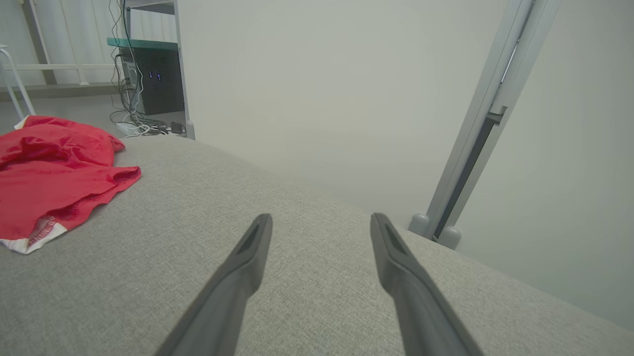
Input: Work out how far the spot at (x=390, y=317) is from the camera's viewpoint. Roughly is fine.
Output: ~7 inches
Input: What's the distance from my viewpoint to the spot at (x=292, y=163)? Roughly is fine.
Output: ~30 inches
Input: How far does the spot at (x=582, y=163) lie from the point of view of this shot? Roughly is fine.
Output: ~15 inches
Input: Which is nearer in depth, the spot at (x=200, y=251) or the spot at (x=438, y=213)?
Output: the spot at (x=200, y=251)
